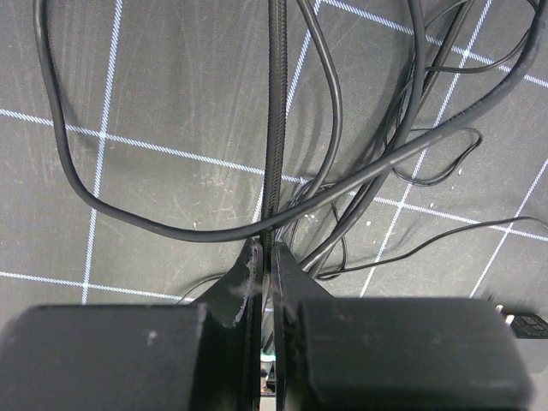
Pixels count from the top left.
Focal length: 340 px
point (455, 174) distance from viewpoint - 248 mm
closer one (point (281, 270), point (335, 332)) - point (335, 332)
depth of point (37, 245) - 219 mm
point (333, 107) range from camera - 202 mm
